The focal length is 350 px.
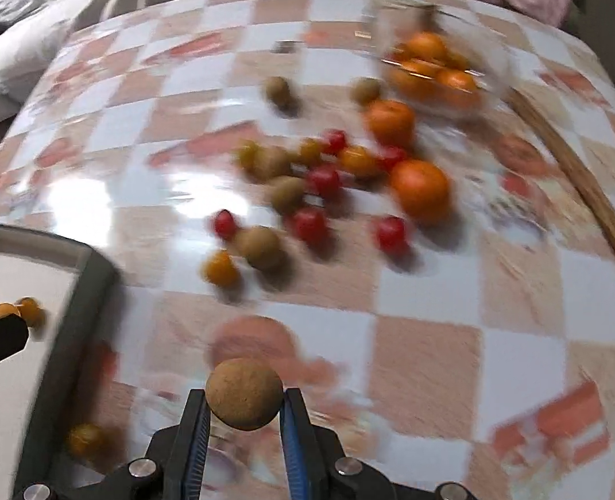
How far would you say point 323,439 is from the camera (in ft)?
0.277

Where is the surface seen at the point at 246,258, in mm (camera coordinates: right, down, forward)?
(-34, 5, 196)

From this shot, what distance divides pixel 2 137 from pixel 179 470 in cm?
203.2

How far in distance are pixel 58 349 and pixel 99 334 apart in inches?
1.38

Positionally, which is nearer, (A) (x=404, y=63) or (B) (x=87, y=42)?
(A) (x=404, y=63)

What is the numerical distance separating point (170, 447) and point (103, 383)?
0.148m

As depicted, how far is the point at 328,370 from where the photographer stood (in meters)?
0.181

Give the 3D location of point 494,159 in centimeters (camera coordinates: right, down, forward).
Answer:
(14.2, -7.2, 23.5)

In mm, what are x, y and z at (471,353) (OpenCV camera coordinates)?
(95, 53, 179)

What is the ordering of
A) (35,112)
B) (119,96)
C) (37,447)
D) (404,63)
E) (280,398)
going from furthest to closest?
(35,112) → (119,96) → (404,63) → (37,447) → (280,398)

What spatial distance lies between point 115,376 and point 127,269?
74 mm

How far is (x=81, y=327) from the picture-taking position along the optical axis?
0.187 meters

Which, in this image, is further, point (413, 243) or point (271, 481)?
point (413, 243)

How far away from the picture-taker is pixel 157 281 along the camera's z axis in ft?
0.698

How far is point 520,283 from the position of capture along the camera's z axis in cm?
19.4

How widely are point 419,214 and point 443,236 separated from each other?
0.087ft

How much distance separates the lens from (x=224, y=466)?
6.34 inches

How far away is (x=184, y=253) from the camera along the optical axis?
21.9 cm

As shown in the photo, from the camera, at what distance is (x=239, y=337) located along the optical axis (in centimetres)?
19.3

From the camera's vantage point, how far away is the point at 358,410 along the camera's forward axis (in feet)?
0.561

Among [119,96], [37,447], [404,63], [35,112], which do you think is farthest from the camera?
[35,112]

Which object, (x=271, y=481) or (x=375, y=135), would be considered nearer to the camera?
(x=271, y=481)

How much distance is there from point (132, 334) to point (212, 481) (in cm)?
10.5
